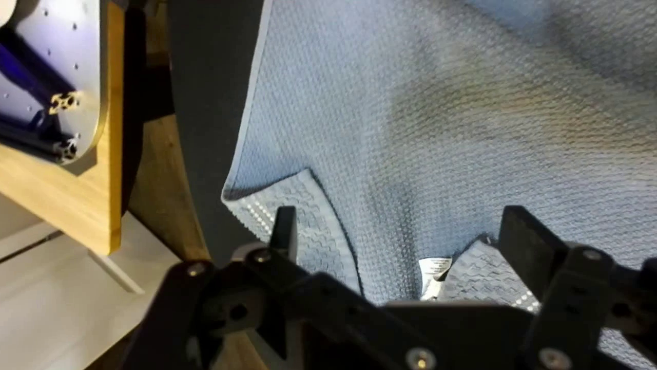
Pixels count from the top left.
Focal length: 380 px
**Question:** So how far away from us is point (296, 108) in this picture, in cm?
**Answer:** Along the camera's viewing axis, point (296, 108) is 30 centimeters out.

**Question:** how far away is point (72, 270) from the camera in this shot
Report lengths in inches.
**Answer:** From the viewpoint of this photo, point (72, 270) is 62 inches away.

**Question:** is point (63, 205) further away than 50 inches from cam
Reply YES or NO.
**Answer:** NO

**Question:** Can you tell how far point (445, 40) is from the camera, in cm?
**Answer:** Seen from the camera, point (445, 40) lies at a depth of 23 centimeters.

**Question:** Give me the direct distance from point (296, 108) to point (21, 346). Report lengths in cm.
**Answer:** Point (296, 108) and point (21, 346) are 162 centimeters apart.

